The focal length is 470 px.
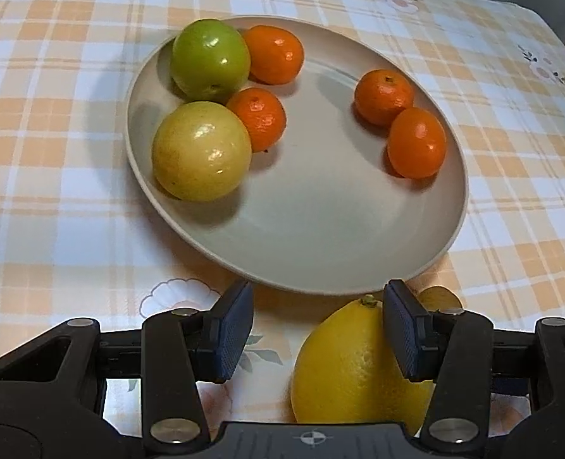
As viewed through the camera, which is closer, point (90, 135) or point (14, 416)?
point (14, 416)

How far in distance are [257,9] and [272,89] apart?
99 mm

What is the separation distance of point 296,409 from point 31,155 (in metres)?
0.179

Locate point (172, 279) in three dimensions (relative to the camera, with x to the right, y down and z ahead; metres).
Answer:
(-0.050, 0.023, 0.212)

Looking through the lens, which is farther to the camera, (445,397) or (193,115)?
(193,115)

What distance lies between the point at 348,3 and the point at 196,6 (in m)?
0.141

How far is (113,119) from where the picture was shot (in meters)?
0.248

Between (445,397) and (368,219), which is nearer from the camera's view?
(445,397)

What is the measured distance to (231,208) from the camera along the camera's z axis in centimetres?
23.5

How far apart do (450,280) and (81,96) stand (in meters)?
0.235

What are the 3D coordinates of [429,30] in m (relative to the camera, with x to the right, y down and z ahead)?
(0.136, -0.183, 0.397)

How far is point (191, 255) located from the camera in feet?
0.725

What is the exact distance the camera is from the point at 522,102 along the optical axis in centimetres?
37.8

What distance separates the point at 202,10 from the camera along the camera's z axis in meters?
0.322

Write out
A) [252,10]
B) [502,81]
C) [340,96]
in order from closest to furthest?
1. [340,96]
2. [252,10]
3. [502,81]

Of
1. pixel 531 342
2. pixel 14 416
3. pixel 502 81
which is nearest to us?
pixel 14 416

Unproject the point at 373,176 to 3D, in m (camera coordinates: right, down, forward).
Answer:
(0.053, -0.031, 0.273)

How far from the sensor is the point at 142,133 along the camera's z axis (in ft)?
0.738

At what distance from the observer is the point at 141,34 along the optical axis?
29.0 cm

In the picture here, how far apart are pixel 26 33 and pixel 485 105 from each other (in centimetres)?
35.4

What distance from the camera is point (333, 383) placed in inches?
5.89

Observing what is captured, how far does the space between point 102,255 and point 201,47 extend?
4.65 inches

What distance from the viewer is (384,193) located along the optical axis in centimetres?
26.9
